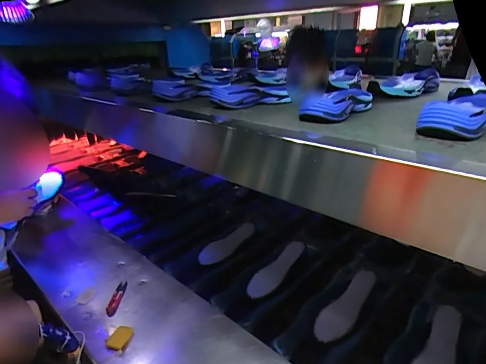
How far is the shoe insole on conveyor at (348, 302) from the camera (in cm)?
72.6
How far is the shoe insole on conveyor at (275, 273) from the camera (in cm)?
84.6
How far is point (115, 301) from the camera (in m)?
0.747
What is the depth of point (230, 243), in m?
0.956
